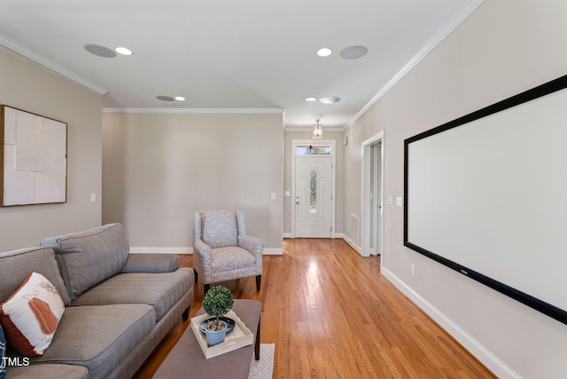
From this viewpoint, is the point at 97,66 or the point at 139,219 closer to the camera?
the point at 97,66

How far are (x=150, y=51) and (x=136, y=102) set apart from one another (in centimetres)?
190

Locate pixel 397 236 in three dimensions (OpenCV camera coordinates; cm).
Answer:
(142, 58, 317)

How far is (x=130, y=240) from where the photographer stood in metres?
4.60

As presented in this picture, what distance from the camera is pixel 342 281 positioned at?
3391 millimetres

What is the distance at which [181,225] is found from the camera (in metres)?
4.59

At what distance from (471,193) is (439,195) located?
1.30ft

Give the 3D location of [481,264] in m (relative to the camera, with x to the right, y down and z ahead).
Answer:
(1.40, 0.53, 1.81)

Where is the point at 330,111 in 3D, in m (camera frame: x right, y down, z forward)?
(0.87, -1.44, 4.71)

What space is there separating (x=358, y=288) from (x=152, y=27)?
3.49 meters

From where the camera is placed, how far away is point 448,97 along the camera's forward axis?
2.19 m

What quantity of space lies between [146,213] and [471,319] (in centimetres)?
474

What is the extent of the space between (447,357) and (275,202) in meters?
3.19

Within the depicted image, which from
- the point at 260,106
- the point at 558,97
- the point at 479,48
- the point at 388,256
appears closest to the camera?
the point at 558,97

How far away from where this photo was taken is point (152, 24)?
2.18 m

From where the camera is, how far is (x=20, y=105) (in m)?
2.59

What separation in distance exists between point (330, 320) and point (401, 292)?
45.1 inches

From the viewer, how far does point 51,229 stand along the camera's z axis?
2.96 meters

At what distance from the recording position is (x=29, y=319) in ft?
3.91

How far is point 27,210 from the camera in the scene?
268cm

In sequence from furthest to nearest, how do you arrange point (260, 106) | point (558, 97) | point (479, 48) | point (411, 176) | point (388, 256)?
point (260, 106) > point (388, 256) > point (411, 176) > point (479, 48) > point (558, 97)

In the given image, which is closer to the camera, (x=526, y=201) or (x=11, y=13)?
(x=526, y=201)

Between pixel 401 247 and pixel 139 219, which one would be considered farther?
pixel 139 219
